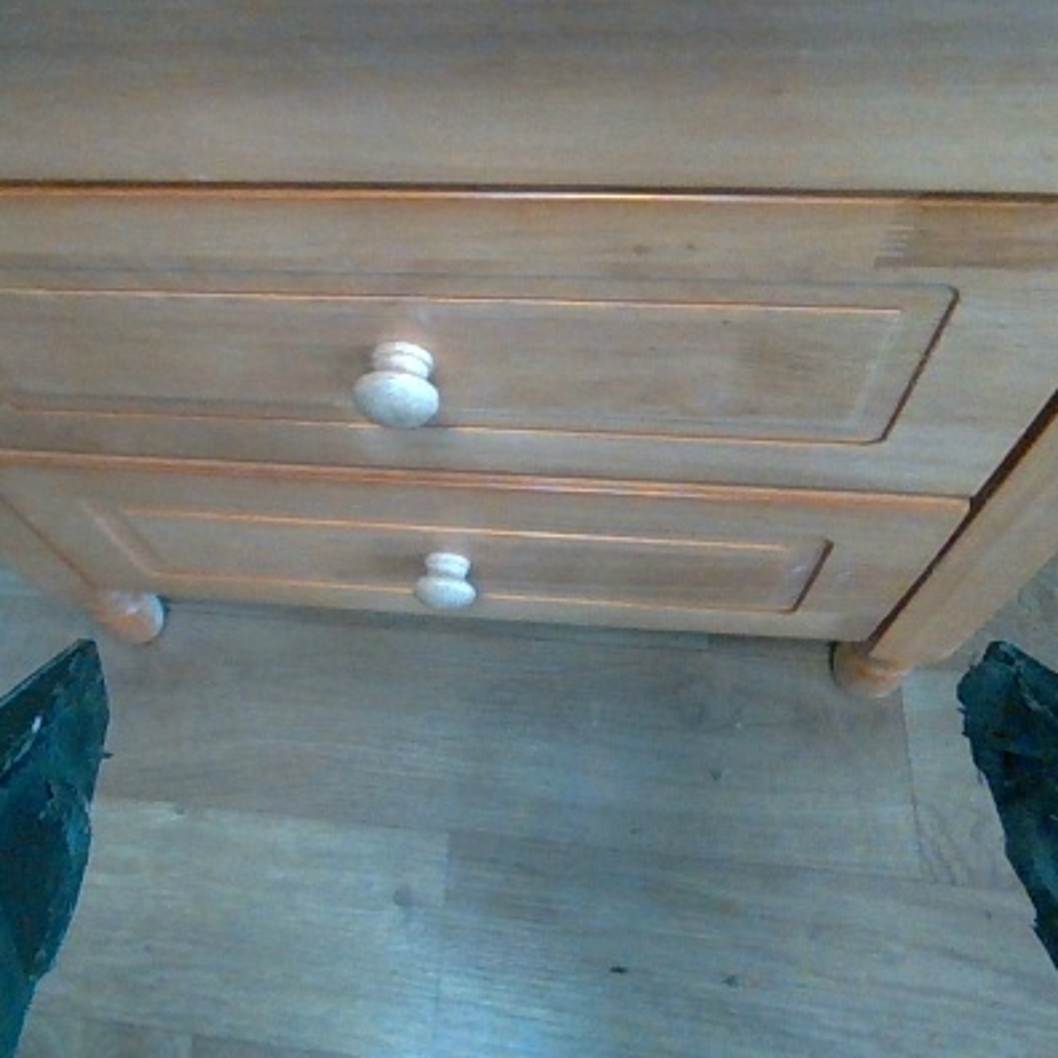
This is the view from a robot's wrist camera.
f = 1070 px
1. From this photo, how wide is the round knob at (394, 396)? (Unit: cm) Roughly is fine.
2cm
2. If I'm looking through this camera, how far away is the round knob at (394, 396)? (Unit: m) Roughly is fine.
0.30m
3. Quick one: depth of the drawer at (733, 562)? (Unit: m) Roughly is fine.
0.40m
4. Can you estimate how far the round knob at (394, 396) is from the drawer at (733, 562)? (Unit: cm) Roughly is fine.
17cm
